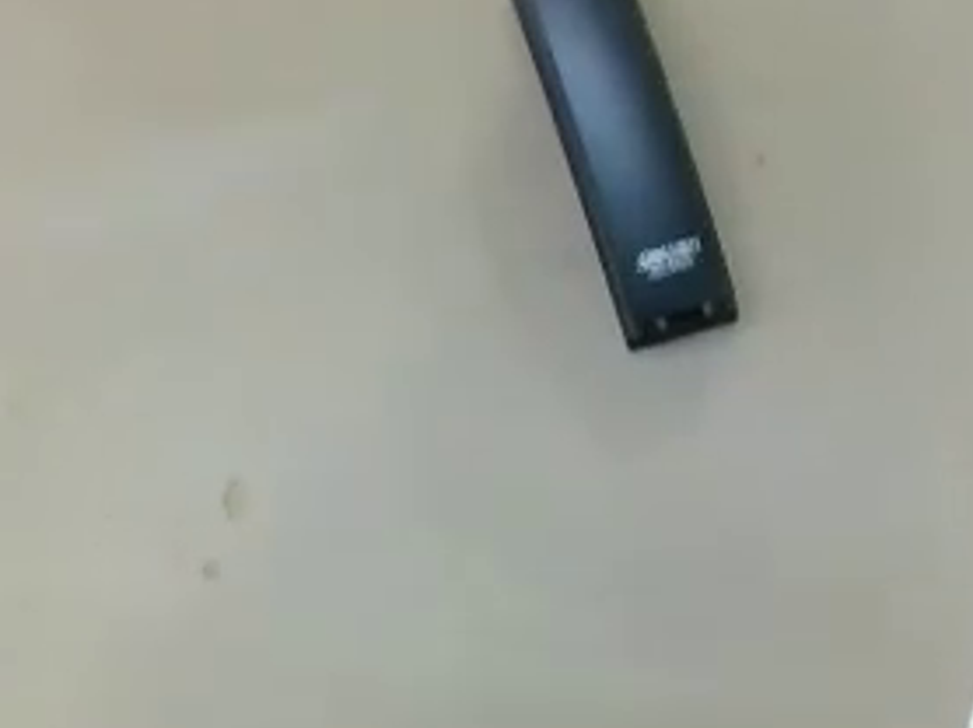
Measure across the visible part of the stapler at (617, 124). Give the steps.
Actual span ≈ 3.0 cm
Opposite edges: (562, 143), (672, 106)
Span in pixels = √((672 - 562)² + (143 - 106)²) = 116 px
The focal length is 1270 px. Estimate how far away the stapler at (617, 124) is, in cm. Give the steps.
Distance = focal length · actual span / span in pixels = 1270 · 3.0 / 116 = 32.8 cm
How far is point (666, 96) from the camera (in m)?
0.309
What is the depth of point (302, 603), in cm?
36.6
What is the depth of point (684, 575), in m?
0.340
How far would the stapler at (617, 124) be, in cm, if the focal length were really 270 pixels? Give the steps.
Distance = focal length · actual span / span in pixels = 270 · 3.0 / 116 = 7.0 cm
